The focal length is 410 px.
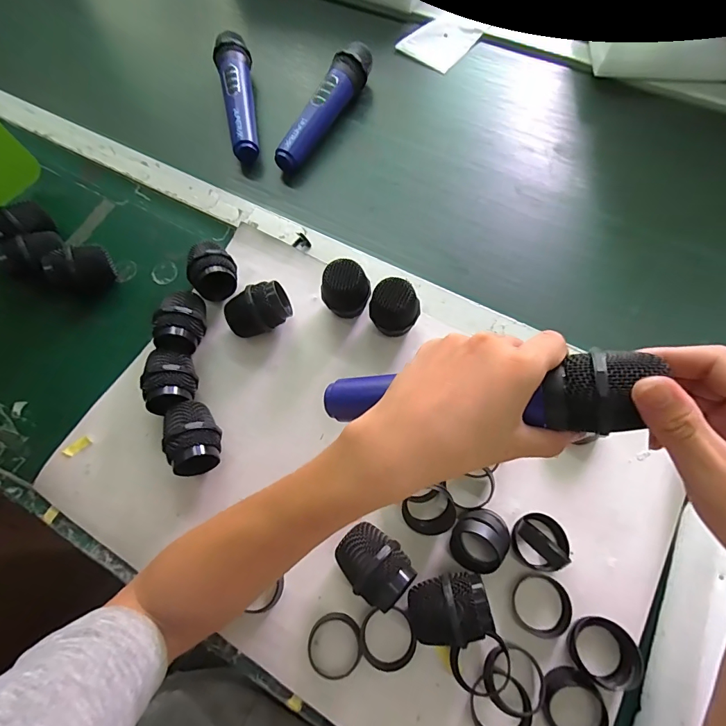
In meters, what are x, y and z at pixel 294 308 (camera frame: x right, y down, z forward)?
(-0.072, -0.058, 0.430)

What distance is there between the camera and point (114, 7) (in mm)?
998

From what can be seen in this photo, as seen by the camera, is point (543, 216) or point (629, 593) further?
point (543, 216)

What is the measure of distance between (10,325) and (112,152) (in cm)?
25.6

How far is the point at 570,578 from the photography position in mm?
339

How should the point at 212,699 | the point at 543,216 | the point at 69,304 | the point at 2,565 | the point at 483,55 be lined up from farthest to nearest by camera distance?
the point at 2,565 > the point at 483,55 > the point at 543,216 > the point at 69,304 > the point at 212,699

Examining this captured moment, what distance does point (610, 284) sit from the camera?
0.45m

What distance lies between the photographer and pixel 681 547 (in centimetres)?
31.8

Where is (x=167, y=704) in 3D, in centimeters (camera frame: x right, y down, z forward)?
(-18.2, 31.7, 37.9)

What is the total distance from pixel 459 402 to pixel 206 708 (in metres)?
0.40

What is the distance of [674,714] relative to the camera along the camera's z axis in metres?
0.27

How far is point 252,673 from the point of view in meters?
0.33

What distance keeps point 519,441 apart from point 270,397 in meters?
0.25

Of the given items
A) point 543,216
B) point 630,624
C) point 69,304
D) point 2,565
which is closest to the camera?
point 630,624

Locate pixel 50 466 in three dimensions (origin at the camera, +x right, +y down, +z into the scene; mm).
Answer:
(-298, 99, 388)

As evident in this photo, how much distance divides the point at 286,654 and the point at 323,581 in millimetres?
60

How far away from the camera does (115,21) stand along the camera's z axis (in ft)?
3.36

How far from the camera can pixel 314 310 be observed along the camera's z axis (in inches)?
17.07

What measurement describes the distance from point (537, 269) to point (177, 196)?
0.44 metres

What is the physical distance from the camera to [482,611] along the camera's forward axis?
0.978ft

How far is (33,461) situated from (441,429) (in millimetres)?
419

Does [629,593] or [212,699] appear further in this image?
[212,699]

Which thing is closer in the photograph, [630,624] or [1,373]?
[630,624]
